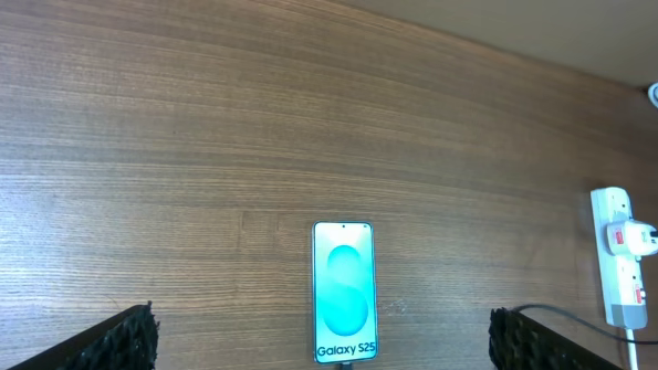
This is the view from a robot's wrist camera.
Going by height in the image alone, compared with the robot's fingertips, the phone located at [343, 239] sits higher.
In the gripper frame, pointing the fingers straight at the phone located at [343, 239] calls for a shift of 1.4 centimetres to the right and 14.0 centimetres down.
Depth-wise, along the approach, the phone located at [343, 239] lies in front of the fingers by 26.4 centimetres.
